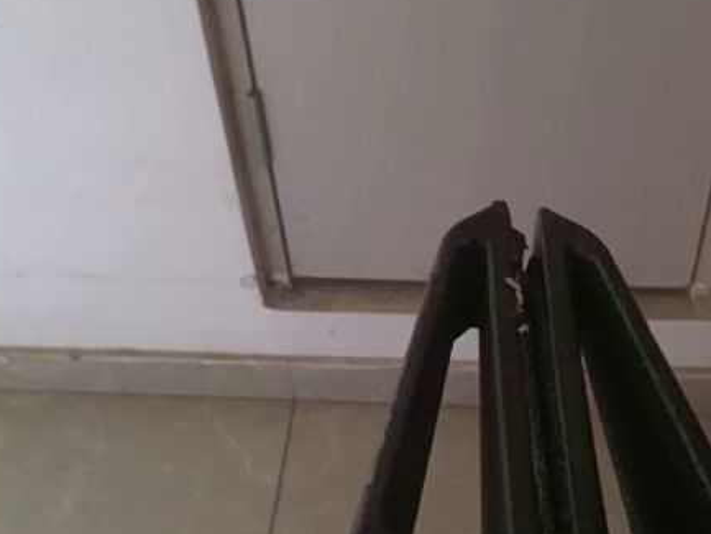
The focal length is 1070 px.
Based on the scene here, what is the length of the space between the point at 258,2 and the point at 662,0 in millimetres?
393

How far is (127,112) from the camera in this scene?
1153mm

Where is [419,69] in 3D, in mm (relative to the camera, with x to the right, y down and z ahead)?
(69, -204, 1106)

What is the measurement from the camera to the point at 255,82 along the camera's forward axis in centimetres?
113.9

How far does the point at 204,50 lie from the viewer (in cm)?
106.9

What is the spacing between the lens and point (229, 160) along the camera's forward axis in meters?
1.172

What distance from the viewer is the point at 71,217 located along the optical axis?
4.189ft

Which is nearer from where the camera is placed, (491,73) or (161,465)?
(491,73)

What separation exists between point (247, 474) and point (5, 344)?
37.7 cm

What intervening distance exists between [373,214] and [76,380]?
50.9cm

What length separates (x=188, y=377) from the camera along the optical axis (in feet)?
4.784

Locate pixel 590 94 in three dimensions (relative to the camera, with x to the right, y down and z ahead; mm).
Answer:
(247, -181, 1104)

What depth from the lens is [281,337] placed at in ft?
4.611

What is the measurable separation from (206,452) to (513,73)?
660 mm

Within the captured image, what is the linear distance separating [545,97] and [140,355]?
0.662m

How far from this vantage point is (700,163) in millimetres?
1155

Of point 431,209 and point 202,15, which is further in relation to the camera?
point 431,209

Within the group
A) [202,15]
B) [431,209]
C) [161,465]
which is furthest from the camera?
[161,465]

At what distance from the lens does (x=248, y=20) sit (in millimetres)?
1083

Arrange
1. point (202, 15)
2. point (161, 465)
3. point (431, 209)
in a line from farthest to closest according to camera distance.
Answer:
1. point (161, 465)
2. point (431, 209)
3. point (202, 15)

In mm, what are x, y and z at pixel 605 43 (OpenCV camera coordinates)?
(251, -224, 1058)

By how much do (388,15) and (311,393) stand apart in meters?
0.581

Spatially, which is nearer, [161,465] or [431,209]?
[431,209]
